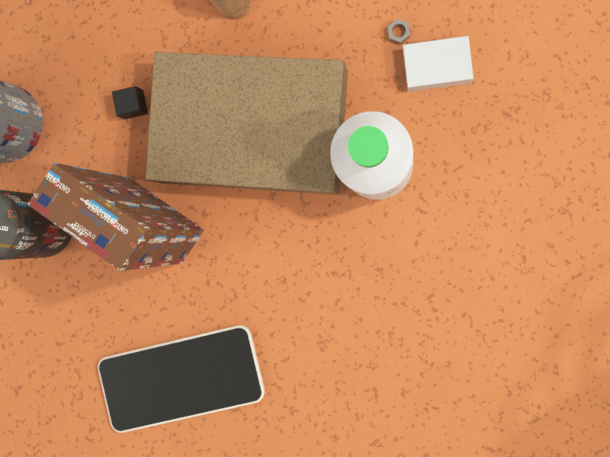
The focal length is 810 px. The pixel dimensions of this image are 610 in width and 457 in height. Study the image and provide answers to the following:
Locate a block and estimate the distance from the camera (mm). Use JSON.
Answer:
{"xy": [438, 63], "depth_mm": 728}

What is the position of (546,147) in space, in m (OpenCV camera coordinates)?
(0.221, -0.074, 0.737)

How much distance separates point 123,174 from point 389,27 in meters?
0.29

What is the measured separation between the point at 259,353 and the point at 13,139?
30.6 cm

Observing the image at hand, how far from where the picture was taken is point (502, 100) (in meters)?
0.74

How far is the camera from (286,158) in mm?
718

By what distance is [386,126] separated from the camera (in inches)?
24.72

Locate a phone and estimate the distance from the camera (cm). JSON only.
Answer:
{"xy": [181, 378], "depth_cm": 77.2}

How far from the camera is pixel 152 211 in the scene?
69.6 centimetres

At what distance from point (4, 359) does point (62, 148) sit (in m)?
0.22

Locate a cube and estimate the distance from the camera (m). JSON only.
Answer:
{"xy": [130, 102], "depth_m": 0.765}

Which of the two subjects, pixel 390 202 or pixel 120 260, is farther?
pixel 390 202

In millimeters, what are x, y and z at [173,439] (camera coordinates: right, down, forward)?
(-128, 205, 782)

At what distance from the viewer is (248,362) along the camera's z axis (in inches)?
30.08

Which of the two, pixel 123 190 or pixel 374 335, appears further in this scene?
pixel 374 335

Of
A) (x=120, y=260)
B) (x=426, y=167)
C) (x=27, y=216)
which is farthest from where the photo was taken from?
(x=426, y=167)

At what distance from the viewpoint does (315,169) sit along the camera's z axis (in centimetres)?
71.4

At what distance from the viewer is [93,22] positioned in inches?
31.32

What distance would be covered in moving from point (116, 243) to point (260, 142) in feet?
0.56

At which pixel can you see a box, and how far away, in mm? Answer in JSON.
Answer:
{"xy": [245, 122], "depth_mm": 723}

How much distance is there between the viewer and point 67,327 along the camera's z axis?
2.614ft
